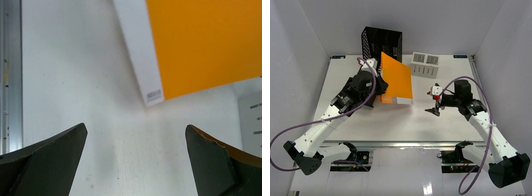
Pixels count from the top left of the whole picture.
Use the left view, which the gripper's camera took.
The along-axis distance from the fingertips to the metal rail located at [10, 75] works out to 17.5 centimetres.
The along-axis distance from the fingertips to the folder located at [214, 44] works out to 14.4 centimetres.
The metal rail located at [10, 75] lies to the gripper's left.
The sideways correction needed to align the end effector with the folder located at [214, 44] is 10.6 centimetres right.
